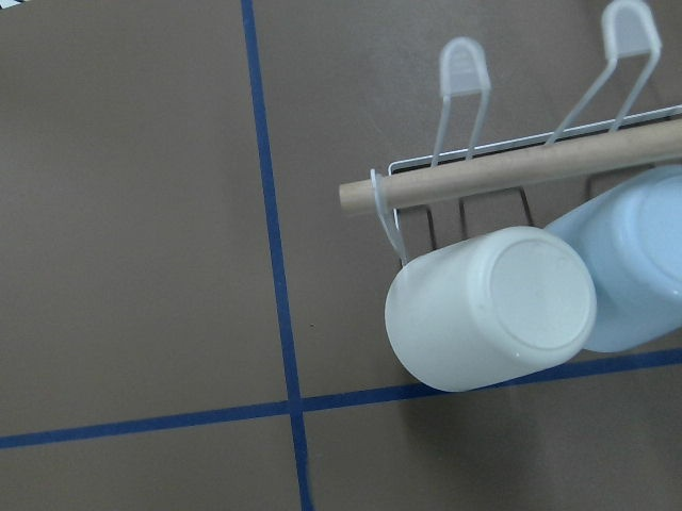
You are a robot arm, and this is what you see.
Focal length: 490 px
Prompt: To pick up the white cup located at (496,308), how wide is it across? Report lengths in centimetres. No need to be exact.
Response: 6

Prompt: distance from camera to the white cup located at (496,308)? Report lengths in centimetres. No need to be exact.
Response: 19

Prompt: what's the real distance the white cup located at (496,308) to the wooden dowel located at (654,143)
Report lengths in centimetres. No need to be exact.
Response: 8

